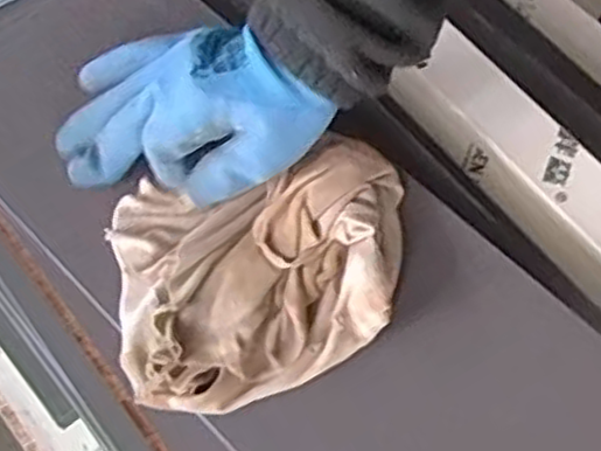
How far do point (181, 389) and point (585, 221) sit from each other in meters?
0.276

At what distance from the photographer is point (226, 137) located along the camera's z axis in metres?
0.470

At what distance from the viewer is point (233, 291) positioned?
0.458 meters

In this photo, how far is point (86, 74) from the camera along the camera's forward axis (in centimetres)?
51.2

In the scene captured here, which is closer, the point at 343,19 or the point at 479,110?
the point at 343,19

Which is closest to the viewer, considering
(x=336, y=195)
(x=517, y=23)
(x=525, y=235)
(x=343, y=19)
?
(x=343, y=19)

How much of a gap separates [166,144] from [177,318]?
0.097 m

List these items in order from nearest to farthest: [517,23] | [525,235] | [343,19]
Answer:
[343,19] → [525,235] → [517,23]

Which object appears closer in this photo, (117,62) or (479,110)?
(117,62)

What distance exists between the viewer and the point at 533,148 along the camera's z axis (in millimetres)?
546

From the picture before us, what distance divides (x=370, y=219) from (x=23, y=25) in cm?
28.8

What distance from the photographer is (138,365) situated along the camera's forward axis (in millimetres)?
444

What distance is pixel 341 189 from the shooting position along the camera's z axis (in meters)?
0.468

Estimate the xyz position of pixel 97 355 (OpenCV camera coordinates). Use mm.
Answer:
(-120, 77, 490)

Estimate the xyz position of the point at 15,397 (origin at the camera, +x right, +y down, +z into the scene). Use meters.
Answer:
(-0.216, 0.130, 0.627)

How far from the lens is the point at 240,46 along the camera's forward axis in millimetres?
464

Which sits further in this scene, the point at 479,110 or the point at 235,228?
the point at 479,110

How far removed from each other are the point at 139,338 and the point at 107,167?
0.349 feet

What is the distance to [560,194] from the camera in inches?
20.80

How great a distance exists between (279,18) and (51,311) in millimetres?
223

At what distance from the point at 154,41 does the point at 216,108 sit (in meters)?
0.081

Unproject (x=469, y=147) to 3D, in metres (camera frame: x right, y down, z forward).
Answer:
(0.115, -0.053, 0.565)

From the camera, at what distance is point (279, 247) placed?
0.465 m
